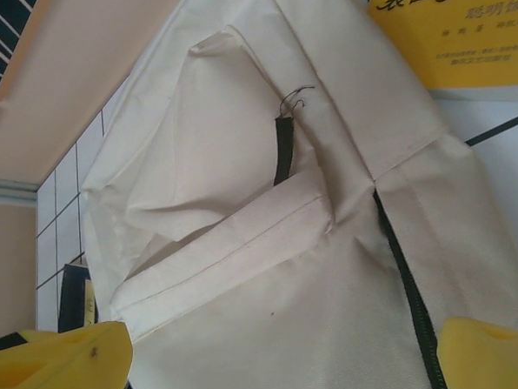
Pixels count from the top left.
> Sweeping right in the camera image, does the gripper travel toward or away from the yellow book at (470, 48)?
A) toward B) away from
A
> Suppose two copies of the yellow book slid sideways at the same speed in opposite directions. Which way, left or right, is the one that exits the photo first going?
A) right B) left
A
